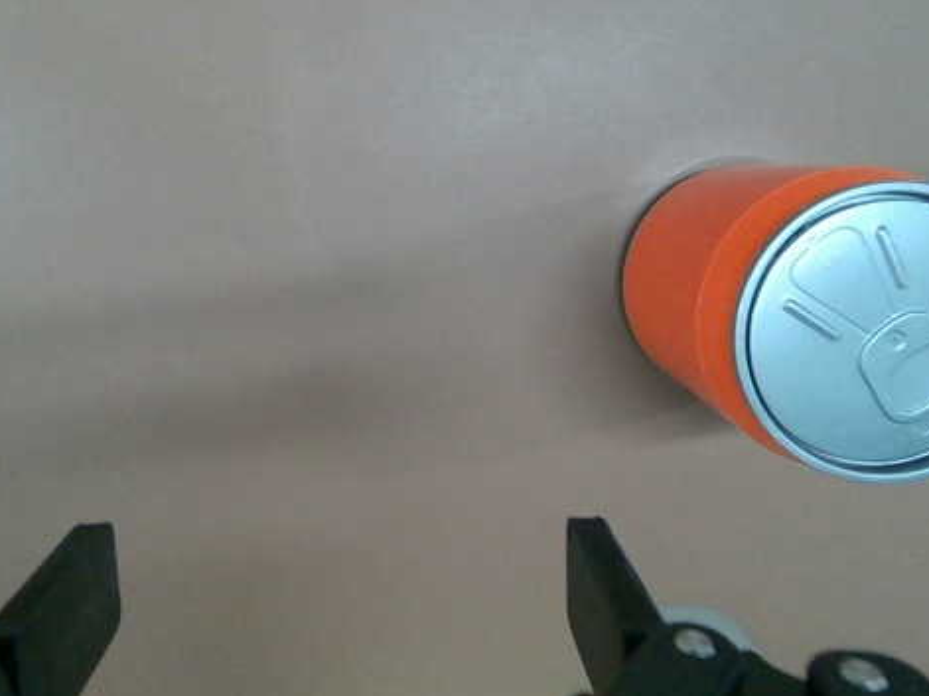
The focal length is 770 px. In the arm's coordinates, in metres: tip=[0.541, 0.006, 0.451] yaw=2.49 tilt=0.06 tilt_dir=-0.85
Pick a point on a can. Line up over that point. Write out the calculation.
Can: at (833, 304)
Going straight down, the gripper lands at: (410, 268)
Gap right in the picture: about 0.235 m
Gap up in the picture: about 0.004 m
Picture right, in the arm's axes = (cos(yaw), sin(yaw)) = (cos(2.49), sin(2.49)) = (-0.795, 0.606)
Picture up, in the arm's axes = (-sin(yaw), cos(yaw)) = (-0.606, -0.795)
Move = gap right * picture right + gap up * picture up = 0.235 * (-0.795, 0.606) + 0.004 * (-0.606, -0.795) = (-0.189, 0.139) m
Goal = tip + move = (0.541, 0.006) + (-0.189, 0.139) = (0.352, 0.145) m
Length of the move = sqrt((-0.189)^2 + 0.139^2) = 0.235 m
Lined up already (within 0.02 m)? 0.235 >= 0.02, so no
